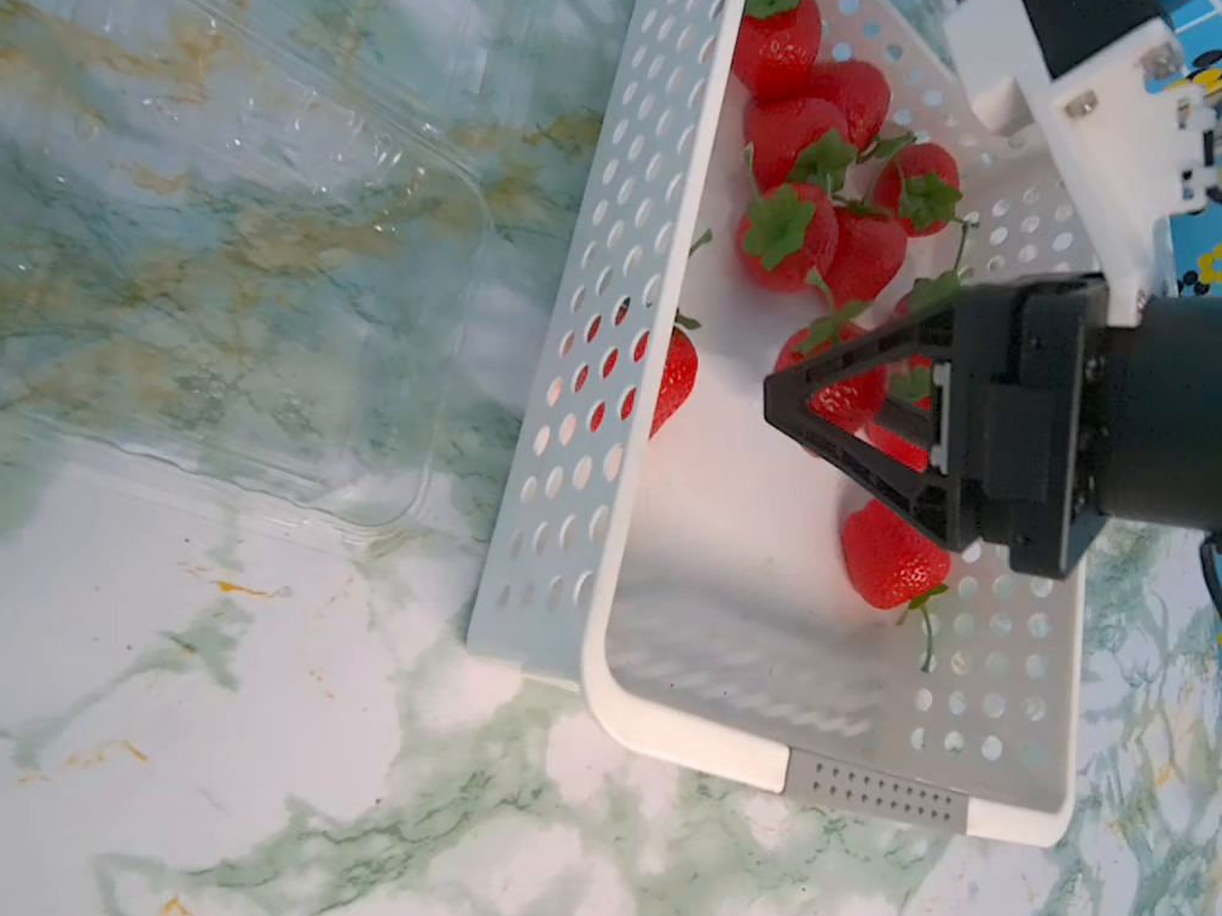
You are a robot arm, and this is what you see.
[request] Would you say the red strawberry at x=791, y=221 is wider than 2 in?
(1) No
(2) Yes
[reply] 1
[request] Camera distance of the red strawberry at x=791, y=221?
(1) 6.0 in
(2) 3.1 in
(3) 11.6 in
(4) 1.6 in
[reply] 3
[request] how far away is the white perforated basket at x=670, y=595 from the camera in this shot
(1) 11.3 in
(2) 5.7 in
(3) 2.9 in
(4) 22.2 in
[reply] 1
